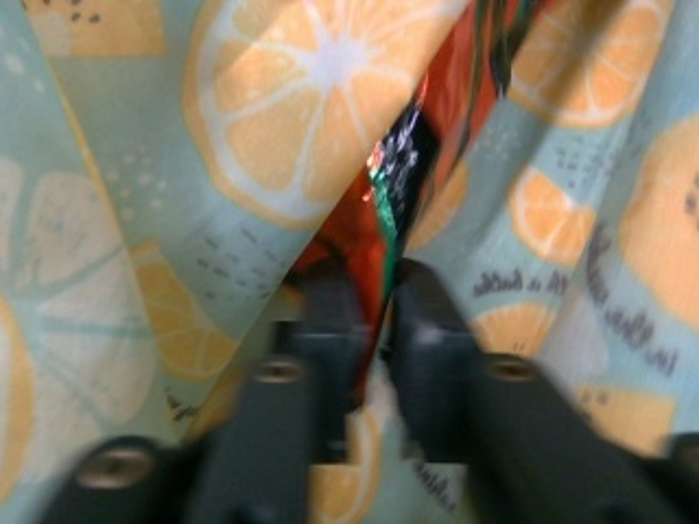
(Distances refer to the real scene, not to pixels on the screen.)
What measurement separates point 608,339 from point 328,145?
9.0 centimetres

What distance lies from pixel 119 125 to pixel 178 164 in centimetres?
1.7

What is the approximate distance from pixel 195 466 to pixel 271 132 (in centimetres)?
7.5

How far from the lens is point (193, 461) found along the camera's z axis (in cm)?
6.3

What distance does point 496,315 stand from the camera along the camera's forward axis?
0.13 meters

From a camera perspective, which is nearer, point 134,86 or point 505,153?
point 134,86

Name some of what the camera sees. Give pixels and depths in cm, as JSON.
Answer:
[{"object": "packet", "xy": [357, 230], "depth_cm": 9.3}, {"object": "bag", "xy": [84, 219], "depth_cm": 8.4}]

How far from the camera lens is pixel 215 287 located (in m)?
0.12

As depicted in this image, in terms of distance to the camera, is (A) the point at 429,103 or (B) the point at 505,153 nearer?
(A) the point at 429,103

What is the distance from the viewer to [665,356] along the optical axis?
4.88 inches

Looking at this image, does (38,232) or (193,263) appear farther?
(193,263)

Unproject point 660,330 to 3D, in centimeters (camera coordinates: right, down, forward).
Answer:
(8.0, 1.8, 12.5)

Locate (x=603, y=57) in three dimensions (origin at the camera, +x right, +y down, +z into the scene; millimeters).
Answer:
(75, -60, 142)

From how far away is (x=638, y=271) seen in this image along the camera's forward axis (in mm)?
128

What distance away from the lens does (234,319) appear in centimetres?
10.3

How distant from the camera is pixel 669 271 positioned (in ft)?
0.42

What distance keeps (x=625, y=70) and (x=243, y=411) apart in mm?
144

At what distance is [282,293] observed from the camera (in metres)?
0.10
